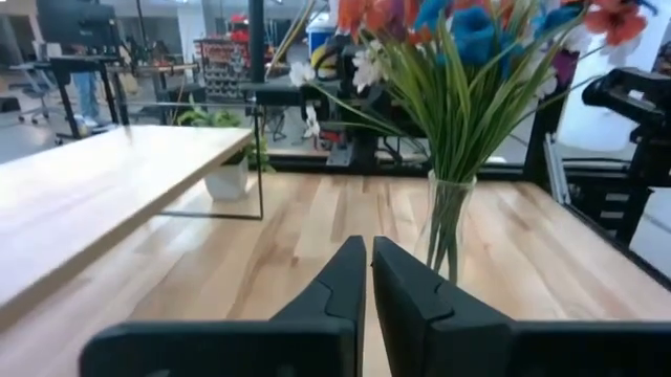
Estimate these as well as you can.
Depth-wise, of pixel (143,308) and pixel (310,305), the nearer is pixel (310,305).
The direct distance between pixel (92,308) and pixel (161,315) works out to 9 centimeters.
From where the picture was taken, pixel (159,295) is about 44 centimeters away.
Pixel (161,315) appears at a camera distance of 40 centimeters.
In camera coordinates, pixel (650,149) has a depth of 71 centimeters.
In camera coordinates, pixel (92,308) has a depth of 41 centimeters.
